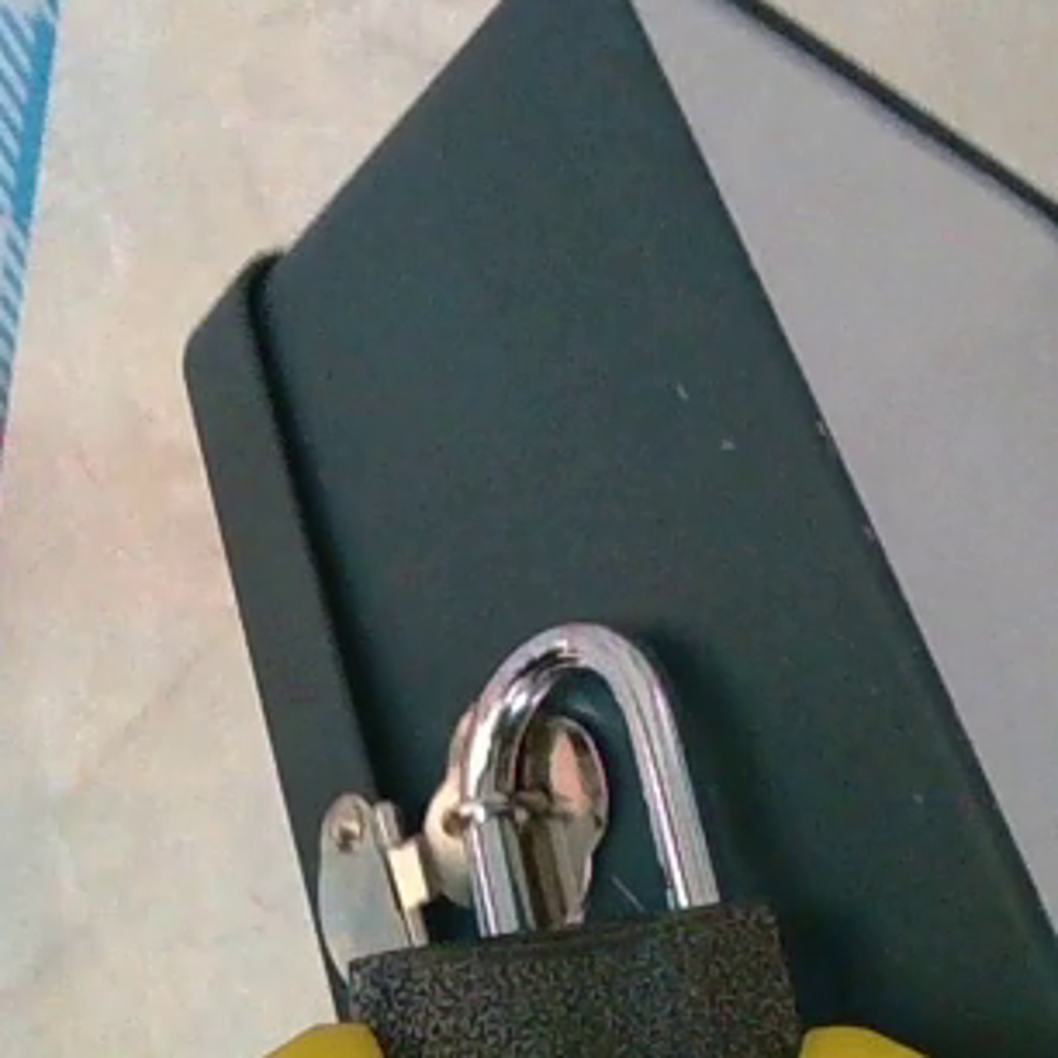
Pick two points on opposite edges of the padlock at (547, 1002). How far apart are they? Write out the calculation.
Real size ≈ 2.6 cm
Endpoints: (380, 1035), (784, 957)
Size in pixels = √((784 − 380)² + (1035 − 957)²) = 411 px
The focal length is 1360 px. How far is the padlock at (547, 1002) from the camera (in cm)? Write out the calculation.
Depth = focal length × real size ÷ size in pixels = 1360 × 2.6 ÷ 411 = 8.6 cm
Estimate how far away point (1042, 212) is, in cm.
21.5
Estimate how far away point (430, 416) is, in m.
0.139
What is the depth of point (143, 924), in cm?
43.9
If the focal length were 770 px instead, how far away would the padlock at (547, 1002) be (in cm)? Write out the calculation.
Depth = focal length × real size ÷ size in pixels = 770 × 2.6 ÷ 411 = 4.9 cm
